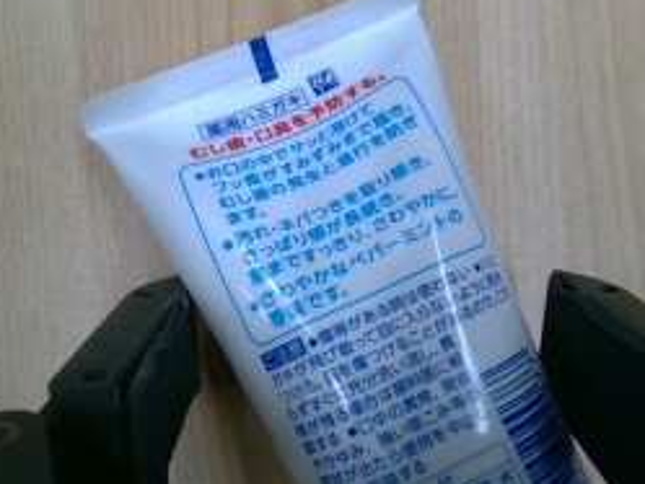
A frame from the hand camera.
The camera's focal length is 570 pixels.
Find the depth of pixel 286,376.
[1] 3.5 inches
[2] 1.9 inches
[3] 0.5 inches
[4] 1.0 inches
[1] 3.5 inches

depth from camera for pixel 503,179
[1] 2.3 inches
[2] 1.2 inches
[3] 0.6 inches
[4] 4.4 inches
[4] 4.4 inches

Work out how far pixel 358,24 is from the camera's viewpoint.
[1] 3.2 inches
[2] 1.9 inches
[1] 3.2 inches

Distance of pixel 208,247 relative to pixel 187,195? In inches, please.
0.3 inches

What's the camera's distance to pixel 187,195?
[1] 9.3 inches
[2] 5.4 inches
[3] 3.1 inches
[4] 1.8 inches
[3] 3.1 inches

how far away is pixel 208,247 from the camera in this shot
[1] 3.1 inches
[2] 4.7 inches
[1] 3.1 inches

